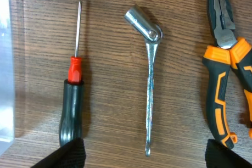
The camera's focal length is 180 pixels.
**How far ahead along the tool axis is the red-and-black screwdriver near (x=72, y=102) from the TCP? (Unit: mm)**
70 mm

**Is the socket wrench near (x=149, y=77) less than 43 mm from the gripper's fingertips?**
No

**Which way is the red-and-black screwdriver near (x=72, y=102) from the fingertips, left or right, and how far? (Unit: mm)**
Left 68 mm

